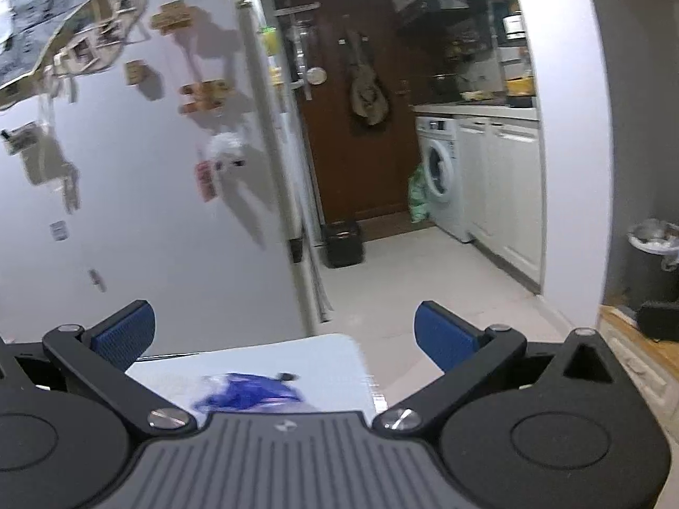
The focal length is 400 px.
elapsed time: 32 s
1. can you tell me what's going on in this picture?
an open black gripper with blue pads is over a white surface with a crumpled blue-purple item on it, with a washing machine, white cabinets and a brown door in the background.
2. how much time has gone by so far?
32 seconds have gone by.
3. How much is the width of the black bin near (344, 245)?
0.27 metres
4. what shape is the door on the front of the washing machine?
round
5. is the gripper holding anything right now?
no, it's empty
